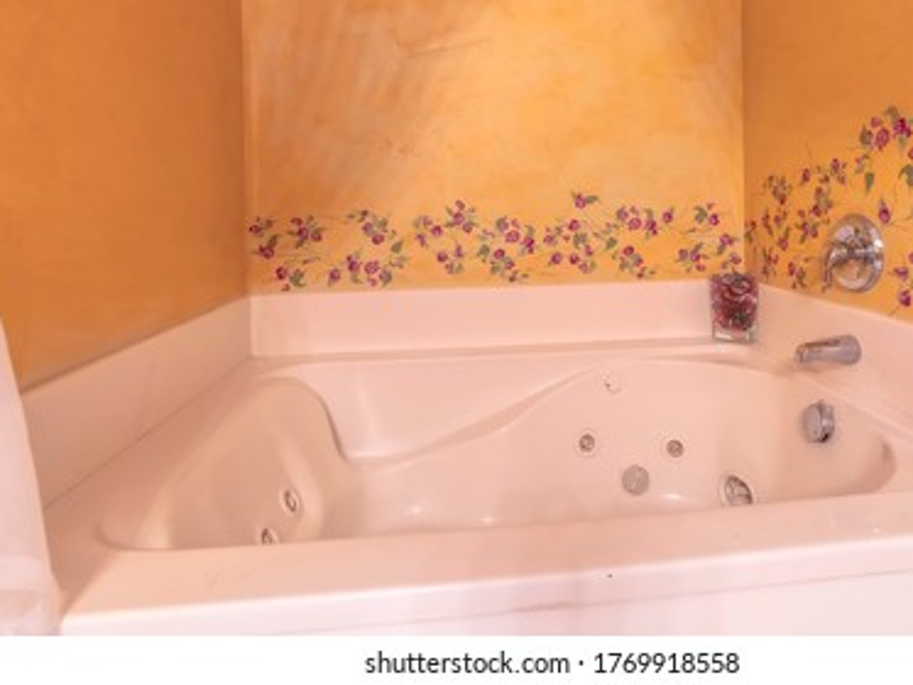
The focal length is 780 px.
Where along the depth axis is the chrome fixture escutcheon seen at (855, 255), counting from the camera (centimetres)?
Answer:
154 centimetres
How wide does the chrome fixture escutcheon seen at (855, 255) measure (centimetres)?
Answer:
15 centimetres
